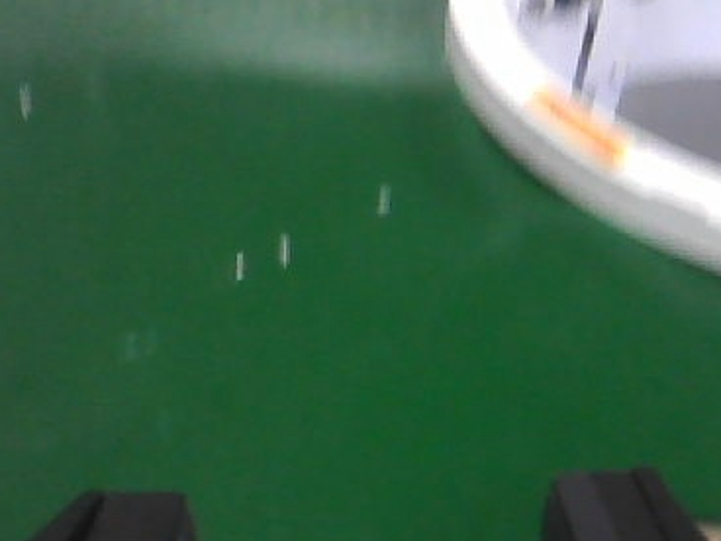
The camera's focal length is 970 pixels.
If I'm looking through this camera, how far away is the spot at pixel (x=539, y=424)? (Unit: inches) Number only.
18.6
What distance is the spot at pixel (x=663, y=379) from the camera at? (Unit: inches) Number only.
19.5
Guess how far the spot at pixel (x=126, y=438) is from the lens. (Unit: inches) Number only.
17.9
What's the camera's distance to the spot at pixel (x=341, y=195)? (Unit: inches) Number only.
23.2
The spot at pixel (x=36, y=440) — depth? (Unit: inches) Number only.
17.8
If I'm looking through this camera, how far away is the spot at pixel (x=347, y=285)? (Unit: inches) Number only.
21.0
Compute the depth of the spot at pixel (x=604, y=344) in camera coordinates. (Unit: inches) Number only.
20.1
